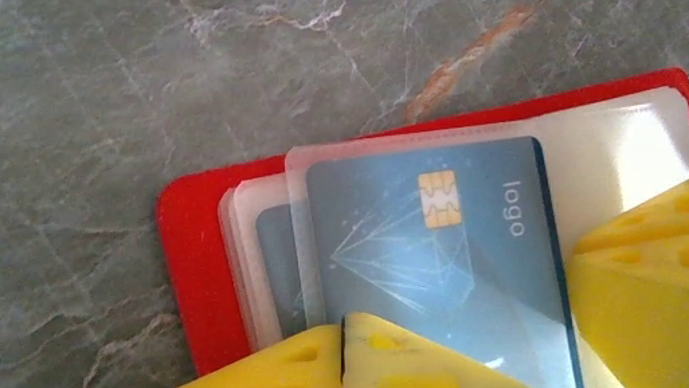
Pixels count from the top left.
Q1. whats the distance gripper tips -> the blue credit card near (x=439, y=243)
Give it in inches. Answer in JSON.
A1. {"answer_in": 1.0}

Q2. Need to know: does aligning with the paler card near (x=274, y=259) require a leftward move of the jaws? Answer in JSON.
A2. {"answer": true}

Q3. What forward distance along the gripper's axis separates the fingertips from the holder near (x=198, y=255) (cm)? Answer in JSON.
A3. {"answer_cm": 0.7}

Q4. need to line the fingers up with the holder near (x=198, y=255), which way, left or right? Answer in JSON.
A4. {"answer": "left"}

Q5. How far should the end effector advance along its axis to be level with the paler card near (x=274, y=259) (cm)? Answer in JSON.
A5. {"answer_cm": 0.8}

